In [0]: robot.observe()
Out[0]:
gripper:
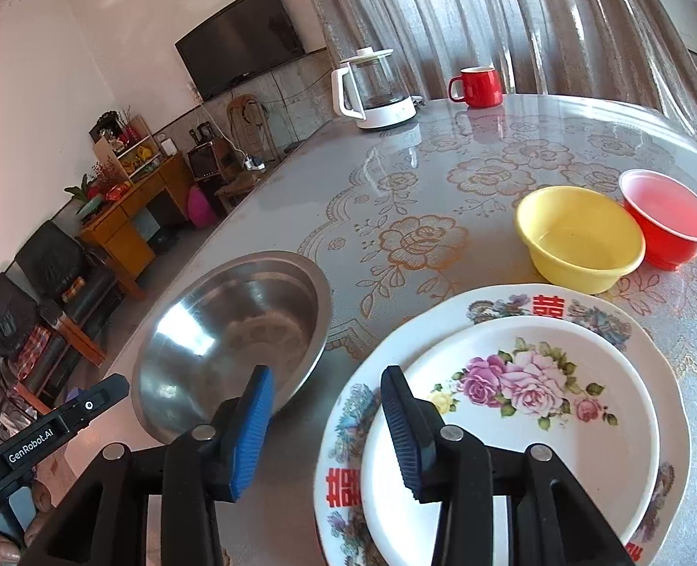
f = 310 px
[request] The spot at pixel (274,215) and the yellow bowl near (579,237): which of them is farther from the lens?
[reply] It would be the spot at pixel (274,215).
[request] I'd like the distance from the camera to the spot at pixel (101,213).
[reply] Somewhere near 191.9 cm.
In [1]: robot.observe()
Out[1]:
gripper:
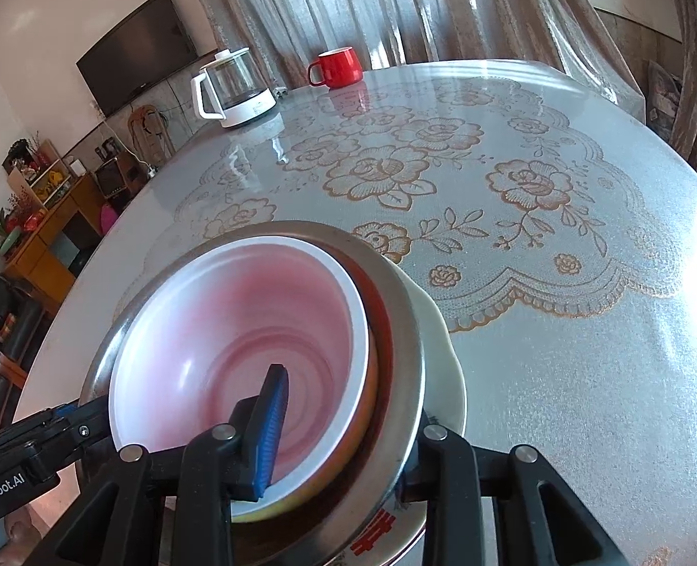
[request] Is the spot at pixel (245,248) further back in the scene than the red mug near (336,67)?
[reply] No
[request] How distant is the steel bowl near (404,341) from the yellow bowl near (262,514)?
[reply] Approximately 7.1 cm.
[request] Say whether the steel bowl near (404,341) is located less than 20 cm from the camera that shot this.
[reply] Yes
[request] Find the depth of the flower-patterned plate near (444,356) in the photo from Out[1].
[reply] Close to 12.2 cm.
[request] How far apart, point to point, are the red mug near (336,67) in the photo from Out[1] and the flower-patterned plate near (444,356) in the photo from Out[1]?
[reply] ~66.3 cm
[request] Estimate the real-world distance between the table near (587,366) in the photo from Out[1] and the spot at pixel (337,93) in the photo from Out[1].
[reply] Estimated: 62.9 cm.
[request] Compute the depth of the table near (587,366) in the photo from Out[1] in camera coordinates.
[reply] Depth: 13.3 cm.
